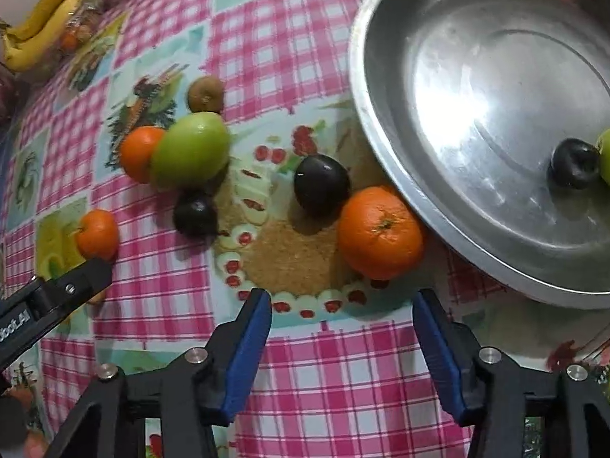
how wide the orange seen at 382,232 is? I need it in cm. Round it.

3 cm

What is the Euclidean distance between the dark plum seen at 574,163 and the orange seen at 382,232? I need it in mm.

101 mm

